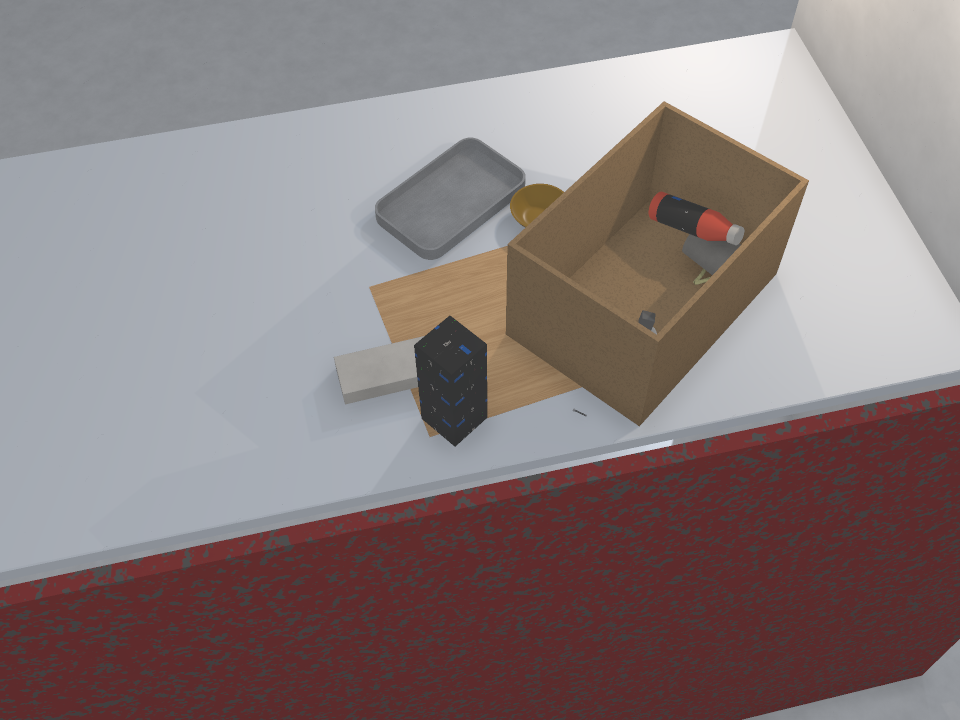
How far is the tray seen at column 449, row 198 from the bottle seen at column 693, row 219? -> 0.43 m.
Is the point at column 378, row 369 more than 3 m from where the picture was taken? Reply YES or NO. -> NO.
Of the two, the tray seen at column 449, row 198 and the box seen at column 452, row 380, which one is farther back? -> The tray.
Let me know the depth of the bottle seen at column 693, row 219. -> 1.70 m.
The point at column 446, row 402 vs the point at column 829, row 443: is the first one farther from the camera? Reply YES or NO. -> YES.
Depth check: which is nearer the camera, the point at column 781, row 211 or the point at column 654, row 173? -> The point at column 781, row 211.
